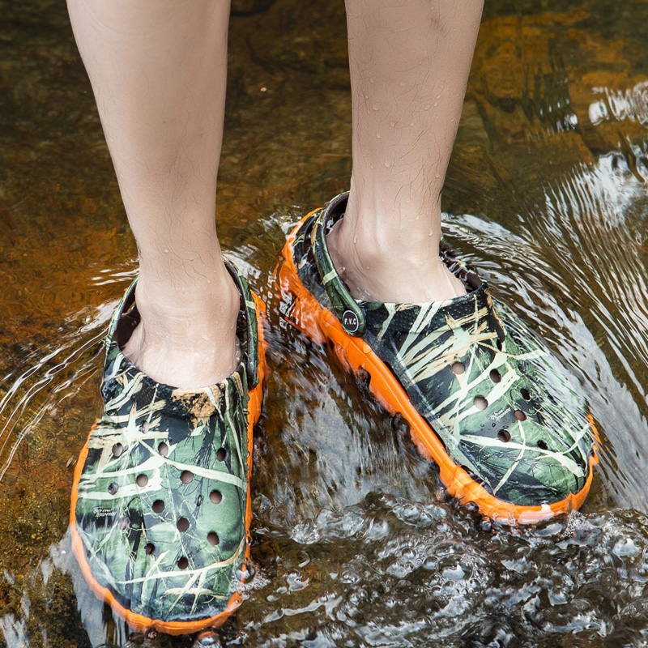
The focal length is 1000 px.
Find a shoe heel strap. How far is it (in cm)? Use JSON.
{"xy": [330, 272], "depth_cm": 68.0}
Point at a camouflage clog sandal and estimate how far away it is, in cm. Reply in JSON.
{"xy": [168, 484], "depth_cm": 60.2}
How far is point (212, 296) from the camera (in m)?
0.633
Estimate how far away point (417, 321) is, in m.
0.656
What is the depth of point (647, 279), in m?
0.788
